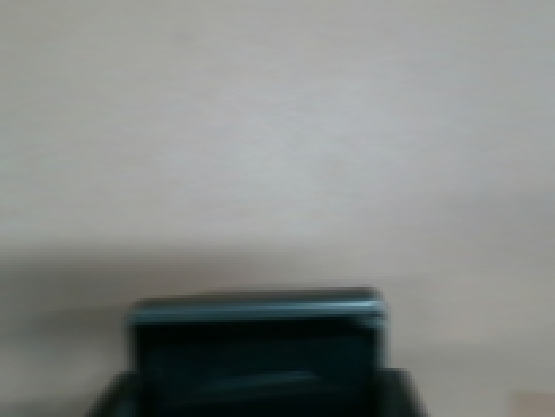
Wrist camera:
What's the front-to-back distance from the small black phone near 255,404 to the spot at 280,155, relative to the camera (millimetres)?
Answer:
38mm
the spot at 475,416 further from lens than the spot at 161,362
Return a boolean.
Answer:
True
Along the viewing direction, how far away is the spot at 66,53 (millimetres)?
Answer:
164mm
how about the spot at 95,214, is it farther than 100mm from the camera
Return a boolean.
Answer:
True
